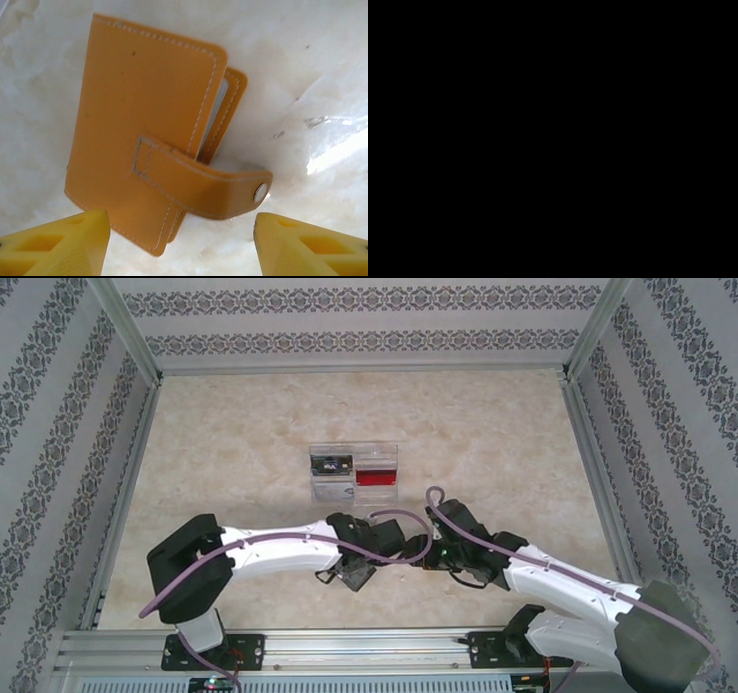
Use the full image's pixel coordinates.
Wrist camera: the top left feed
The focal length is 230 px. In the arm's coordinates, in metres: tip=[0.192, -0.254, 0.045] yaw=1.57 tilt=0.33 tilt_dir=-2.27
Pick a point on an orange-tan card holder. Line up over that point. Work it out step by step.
Orange-tan card holder: at (144, 115)
Going straight down, the gripper lands at: (186, 213)
Error right in the image ≈ -0.019 m
Error up in the image ≈ 0.043 m
Image right, in the arm's axes = (cos(yaw), sin(yaw)) = (cos(1.57), sin(1.57)) = (0.001, 1.000)
Image up, in the arm's axes = (-sin(yaw), cos(yaw)) = (-1.000, 0.001)
Move = error right × image right + error up × image up = -0.019 × (0.001, 1.000) + 0.043 × (-1.000, 0.001) = (-0.043, -0.019) m
New position = tip + move = (0.192, -0.254) + (-0.043, -0.019) = (0.149, -0.273) m
Distance to move = √((-0.043)² + (-0.019)²) = 0.047 m
Lined up before the move (within 0.02 m)? 0.047 ≥ 0.02, so no
